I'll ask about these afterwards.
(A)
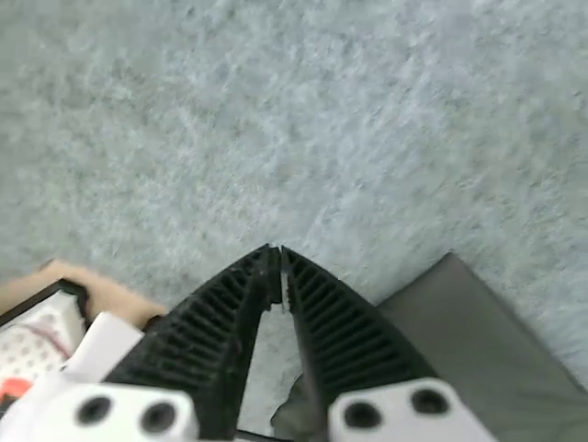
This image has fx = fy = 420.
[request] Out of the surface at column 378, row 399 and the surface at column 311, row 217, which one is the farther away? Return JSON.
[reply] {"result": "surface at column 311, row 217"}
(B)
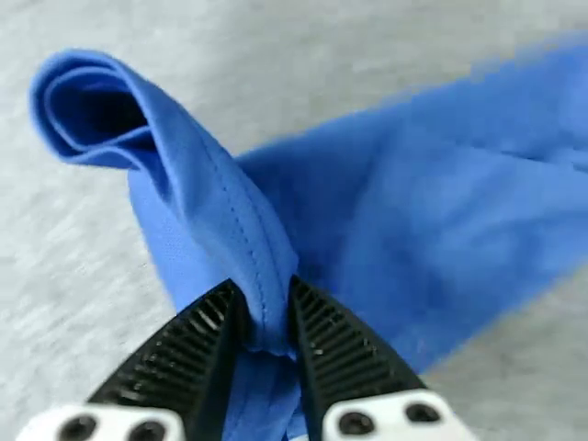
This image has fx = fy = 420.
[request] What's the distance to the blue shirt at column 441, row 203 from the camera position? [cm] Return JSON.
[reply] {"result_cm": 17.1}
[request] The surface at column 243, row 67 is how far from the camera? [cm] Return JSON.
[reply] {"result_cm": 20.3}
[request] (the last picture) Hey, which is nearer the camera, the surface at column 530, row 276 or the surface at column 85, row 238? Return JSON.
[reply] {"result": "surface at column 530, row 276"}
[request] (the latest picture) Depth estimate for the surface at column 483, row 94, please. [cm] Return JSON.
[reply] {"result_cm": 18.0}
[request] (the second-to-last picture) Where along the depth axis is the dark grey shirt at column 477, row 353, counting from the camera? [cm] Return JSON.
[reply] {"result_cm": 23.9}
